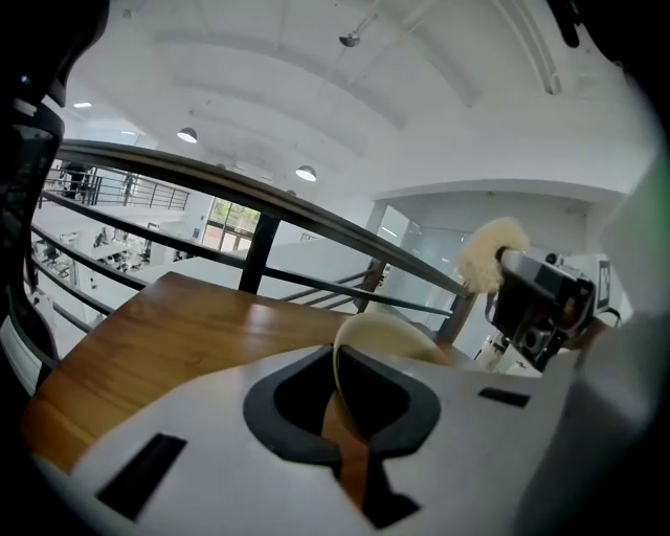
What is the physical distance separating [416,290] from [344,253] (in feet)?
8.62

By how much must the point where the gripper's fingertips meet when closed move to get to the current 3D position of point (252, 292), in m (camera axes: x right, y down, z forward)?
(-0.261, 0.023, 0.348)

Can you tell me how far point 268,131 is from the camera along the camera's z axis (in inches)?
142.78

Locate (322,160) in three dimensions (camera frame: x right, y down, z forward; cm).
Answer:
(-35.7, -347.7, 452.4)

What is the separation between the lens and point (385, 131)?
276.7 centimetres

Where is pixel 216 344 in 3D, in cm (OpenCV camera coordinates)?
(-17.4, 11.4, 18.9)

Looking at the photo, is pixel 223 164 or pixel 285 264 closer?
pixel 285 264

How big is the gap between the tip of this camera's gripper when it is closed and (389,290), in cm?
487.0

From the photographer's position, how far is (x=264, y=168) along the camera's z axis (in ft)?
17.60

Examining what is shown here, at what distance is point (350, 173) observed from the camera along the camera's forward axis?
4.52 m

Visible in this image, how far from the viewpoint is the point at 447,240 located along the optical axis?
11.156ft

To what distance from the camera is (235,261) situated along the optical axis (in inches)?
16.58

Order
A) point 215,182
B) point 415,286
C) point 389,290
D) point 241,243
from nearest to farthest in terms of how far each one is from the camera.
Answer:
point 215,182 < point 415,286 < point 389,290 < point 241,243

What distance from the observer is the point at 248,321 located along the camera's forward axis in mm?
277

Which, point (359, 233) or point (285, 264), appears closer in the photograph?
point (359, 233)

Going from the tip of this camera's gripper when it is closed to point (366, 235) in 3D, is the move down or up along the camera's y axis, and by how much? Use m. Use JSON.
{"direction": "up", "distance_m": 0.169}

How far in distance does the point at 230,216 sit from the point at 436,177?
795.5 cm

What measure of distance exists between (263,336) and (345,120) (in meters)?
4.36

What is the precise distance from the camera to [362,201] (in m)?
3.85

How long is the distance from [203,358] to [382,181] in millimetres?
3522

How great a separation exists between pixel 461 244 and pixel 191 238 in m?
10.33

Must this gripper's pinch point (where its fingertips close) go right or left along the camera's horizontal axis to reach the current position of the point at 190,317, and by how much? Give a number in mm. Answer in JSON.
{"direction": "left", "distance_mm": 250}

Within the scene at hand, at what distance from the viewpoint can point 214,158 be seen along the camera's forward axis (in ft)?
14.97

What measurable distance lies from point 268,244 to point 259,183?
0.567ft

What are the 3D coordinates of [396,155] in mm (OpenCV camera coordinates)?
(1242, -2259, 2650)

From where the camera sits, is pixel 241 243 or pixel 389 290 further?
pixel 241 243

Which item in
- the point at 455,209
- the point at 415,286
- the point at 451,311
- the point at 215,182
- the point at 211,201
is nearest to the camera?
the point at 215,182
